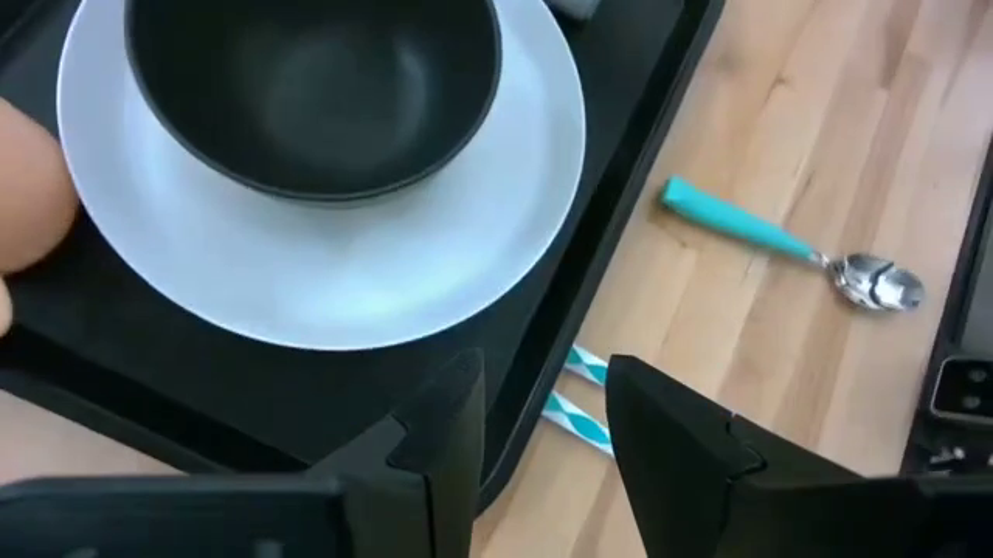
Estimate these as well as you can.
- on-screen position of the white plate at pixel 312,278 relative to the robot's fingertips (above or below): above
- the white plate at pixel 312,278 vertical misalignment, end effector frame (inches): 1.2 down
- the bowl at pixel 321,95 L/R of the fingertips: left
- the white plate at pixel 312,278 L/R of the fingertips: left
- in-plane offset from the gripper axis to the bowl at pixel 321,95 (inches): 4.3 left, 2.3 up
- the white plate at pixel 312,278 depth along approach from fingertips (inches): 5.9
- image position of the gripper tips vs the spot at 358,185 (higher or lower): lower
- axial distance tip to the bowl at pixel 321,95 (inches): 7.6
